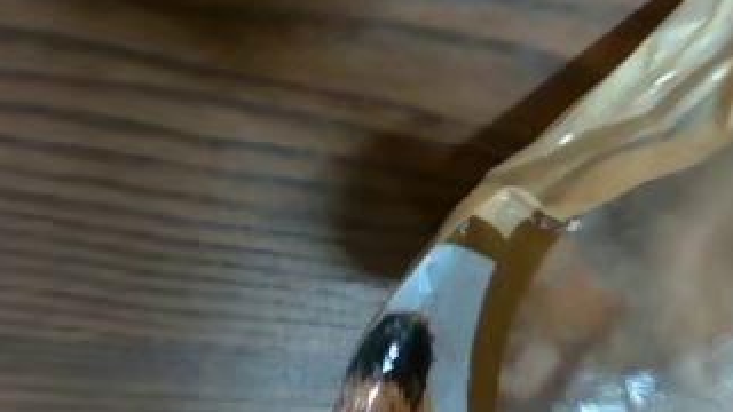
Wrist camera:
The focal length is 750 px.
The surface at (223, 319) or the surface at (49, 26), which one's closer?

surface at (49, 26)

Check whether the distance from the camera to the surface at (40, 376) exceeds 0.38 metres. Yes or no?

No

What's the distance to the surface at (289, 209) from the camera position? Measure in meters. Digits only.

0.140

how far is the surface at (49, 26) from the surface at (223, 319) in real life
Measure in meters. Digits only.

0.059

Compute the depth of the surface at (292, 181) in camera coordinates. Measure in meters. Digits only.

0.137

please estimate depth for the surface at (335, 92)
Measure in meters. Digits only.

0.130

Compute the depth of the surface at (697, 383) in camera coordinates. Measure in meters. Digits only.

0.125

